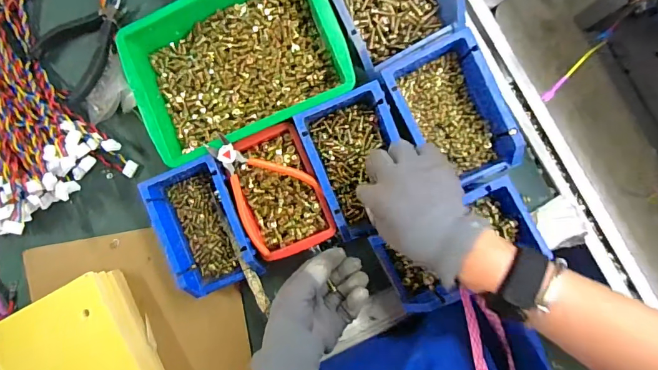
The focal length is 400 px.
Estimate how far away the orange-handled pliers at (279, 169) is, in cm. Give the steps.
Edge pixels: (258, 132), (298, 253)
Real span across the line of sight: about 15.0 cm
Span in the image = sqrt((298 - 258)^2 + (253 - 132)^2) = 127 px
Depth = focal length * real span / span in the image = 400 * 15.0 / 127 = 47.2 cm
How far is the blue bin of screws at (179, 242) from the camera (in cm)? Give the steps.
Edge pixels: (174, 168), (225, 287)
Real span across the line of sight: about 16.3 cm
Span in the image = sqrt((225 - 174)^2 + (287 - 168)^2) = 129 px
Depth = focal length * real span / span in the image = 400 * 16.3 / 129 = 50.5 cm
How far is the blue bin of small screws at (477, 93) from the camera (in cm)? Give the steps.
Edge pixels: (420, 48), (485, 177)
Real span across the line of sight: about 16.4 cm
Span in the image = sqrt((485 - 420)^2 + (177 - 48)^2) = 144 px
Depth = focal length * real span / span in the image = 400 * 16.4 / 144 = 45.6 cm
